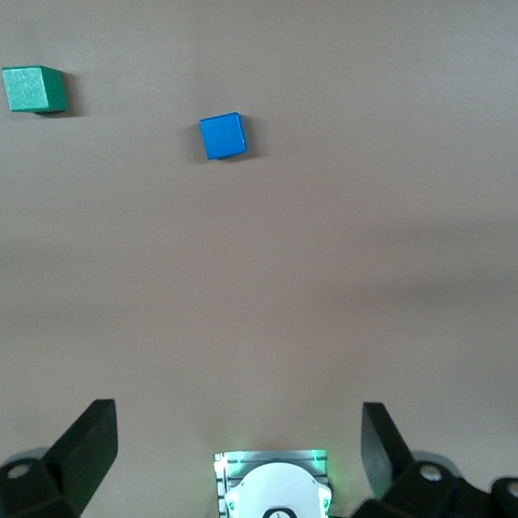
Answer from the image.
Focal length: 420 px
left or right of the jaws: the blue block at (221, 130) left
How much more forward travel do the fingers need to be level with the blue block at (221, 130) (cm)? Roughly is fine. ~38 cm
